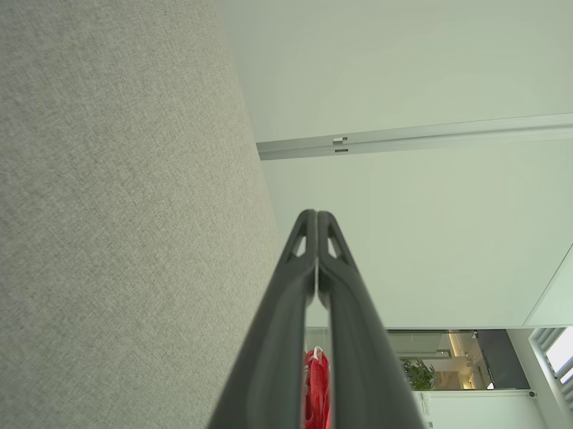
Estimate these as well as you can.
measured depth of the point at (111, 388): 161 millimeters
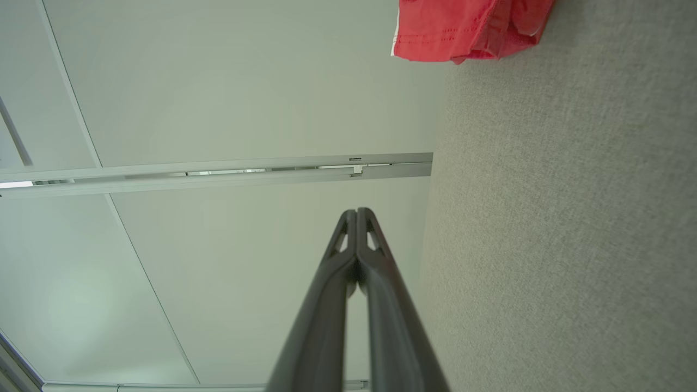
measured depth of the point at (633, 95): 98 millimeters
